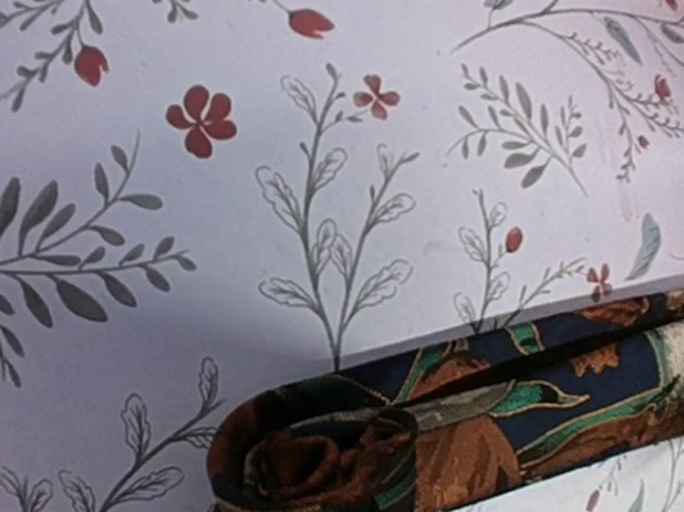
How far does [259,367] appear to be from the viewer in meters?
0.12

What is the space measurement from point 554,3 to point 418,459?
0.15 metres

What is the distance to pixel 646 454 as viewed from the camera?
0.16m

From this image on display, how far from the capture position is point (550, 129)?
0.15m

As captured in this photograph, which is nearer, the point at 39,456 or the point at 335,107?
the point at 39,456

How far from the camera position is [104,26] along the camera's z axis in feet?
0.36

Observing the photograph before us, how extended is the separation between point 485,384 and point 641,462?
9.3 centimetres

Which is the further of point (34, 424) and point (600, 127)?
point (600, 127)

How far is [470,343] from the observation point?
135 millimetres

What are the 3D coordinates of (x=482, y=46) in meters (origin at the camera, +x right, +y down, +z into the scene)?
(0.043, -0.063, 0.145)

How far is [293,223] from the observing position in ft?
0.41

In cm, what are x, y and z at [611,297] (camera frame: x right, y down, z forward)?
(9.0, 1.4, 15.8)

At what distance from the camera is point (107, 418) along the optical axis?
10.8 cm

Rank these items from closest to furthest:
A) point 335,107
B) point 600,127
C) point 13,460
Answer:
point 13,460 → point 335,107 → point 600,127

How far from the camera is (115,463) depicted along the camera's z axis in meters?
0.11

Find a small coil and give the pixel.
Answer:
(308,482)

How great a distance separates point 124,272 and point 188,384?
0.097 feet

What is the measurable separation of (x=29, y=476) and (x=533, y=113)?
171mm
